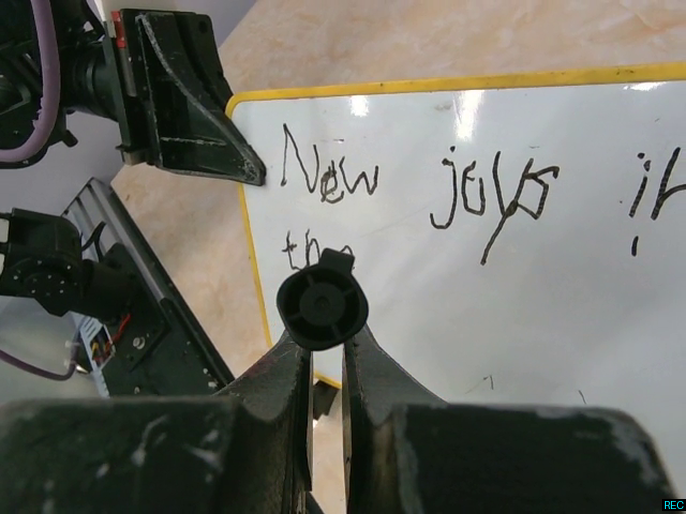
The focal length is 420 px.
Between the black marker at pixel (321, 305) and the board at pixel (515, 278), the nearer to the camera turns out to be the black marker.
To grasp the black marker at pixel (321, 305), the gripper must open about 1.8 centimeters.
